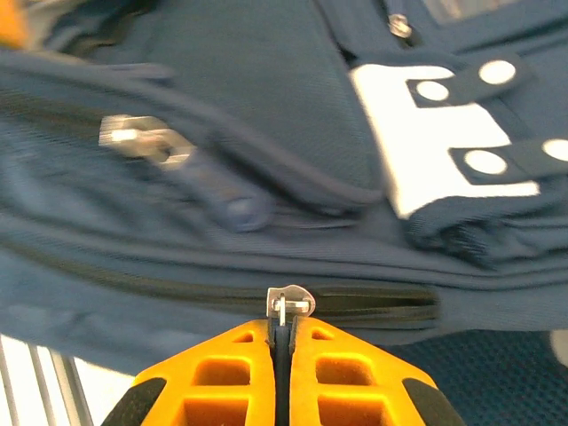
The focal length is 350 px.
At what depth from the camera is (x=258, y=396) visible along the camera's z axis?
0.058 m

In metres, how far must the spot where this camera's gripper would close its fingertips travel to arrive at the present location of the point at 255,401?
0.038

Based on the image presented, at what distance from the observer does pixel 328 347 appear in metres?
0.075

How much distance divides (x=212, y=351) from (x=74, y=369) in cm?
26.3

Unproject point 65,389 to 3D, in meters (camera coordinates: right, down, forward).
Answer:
(-0.170, 0.137, 0.265)

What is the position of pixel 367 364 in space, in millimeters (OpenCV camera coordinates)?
(16, 30, 69)

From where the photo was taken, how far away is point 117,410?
0.054m

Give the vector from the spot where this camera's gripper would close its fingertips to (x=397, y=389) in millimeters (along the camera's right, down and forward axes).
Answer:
(18, -5, -34)

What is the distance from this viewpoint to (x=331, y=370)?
0.237ft

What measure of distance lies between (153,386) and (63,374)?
27.5 cm

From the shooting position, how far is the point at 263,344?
7.6 cm

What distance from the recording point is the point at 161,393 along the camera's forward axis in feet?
0.191

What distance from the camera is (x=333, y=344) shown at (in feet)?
0.249

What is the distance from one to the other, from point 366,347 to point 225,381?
0.031 m

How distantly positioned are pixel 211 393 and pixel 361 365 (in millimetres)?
30

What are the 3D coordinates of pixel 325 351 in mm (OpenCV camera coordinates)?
(8, 29, 73)

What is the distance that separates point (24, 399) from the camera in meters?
0.270

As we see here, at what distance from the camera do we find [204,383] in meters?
0.069

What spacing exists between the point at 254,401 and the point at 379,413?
0.022 m

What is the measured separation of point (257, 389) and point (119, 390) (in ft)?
0.824
